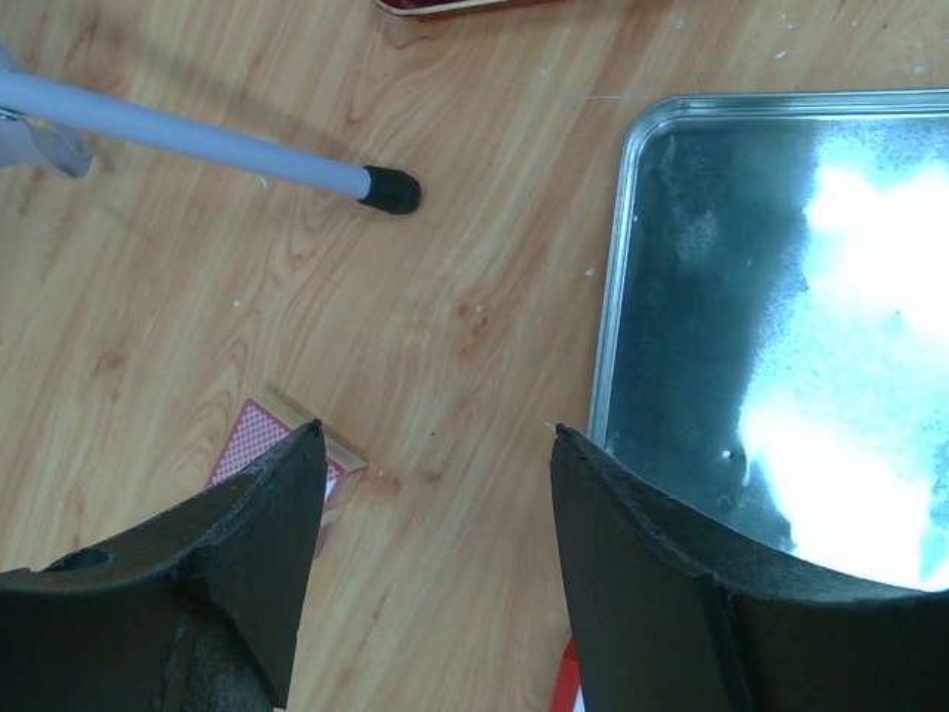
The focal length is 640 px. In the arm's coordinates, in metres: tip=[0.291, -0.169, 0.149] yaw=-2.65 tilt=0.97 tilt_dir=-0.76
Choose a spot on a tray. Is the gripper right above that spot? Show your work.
Tray: at (826, 384)
Where the gripper would land: (568, 408)
Gap right in the picture ≈ 0.096 m
Gap up in the picture ≈ 0.012 m
Picture right, in the arm's axes = (cos(yaw), sin(yaw)) = (cos(-2.65), sin(-2.65)) = (-0.882, -0.472)
Picture up, in the arm's axes = (-sin(yaw), cos(yaw)) = (0.472, -0.882)
Move = gap right · picture right + gap up · picture up = 0.096 · (-0.882, -0.472) + 0.012 · (0.472, -0.882) = (-0.079, -0.056) m
New position = tip + move = (0.291, -0.169) + (-0.079, -0.056) = (0.212, -0.225) m
Length of the move = √((-0.079)² + (-0.056)²) = 0.097 m
Lined up (within 0.02 m)? 0.097 ≥ 0.02, so no
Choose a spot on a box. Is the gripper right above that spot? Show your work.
Box: at (272, 416)
Where the gripper would land: (568, 408)
Gap right in the picture ≈ -0.138 m
Gap up in the picture ≈ -0.009 m
Picture right, in the arm's axes = (cos(yaw), sin(yaw)) = (cos(-2.65), sin(-2.65)) = (-0.882, -0.472)
Picture up, in the arm's axes = (-sin(yaw), cos(yaw)) = (0.472, -0.882)
Move = gap right · picture right + gap up · picture up = -0.138 · (-0.882, -0.472) + (-0.009) · (0.472, -0.882) = (0.117, 0.073) m
New position = tip + move = (0.291, -0.169) + (0.117, 0.073) = (0.408, -0.096) m
Length of the move = √(0.117² + 0.073²) = 0.138 m
Lined up (within 0.02 m)? 0.138 ≥ 0.02, so no
